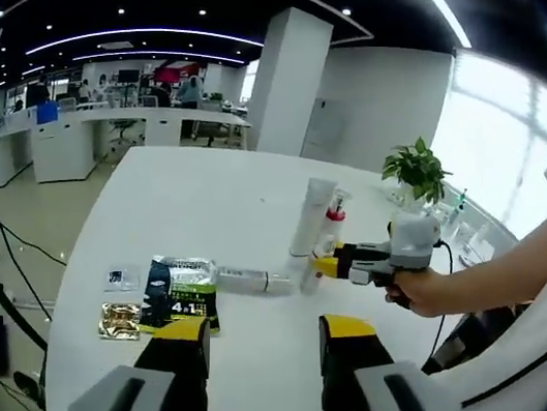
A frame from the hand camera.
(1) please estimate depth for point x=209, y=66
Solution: The camera is 542 centimetres from point x=209, y=66.
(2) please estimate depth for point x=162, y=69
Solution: The camera is 359 centimetres from point x=162, y=69.
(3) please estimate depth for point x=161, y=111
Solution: The camera is 238 centimetres from point x=161, y=111.
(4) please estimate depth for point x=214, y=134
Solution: The camera is 334 centimetres from point x=214, y=134.
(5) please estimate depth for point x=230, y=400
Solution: The camera is 18 centimetres from point x=230, y=400.
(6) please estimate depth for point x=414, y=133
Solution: The camera is 215 centimetres from point x=414, y=133.
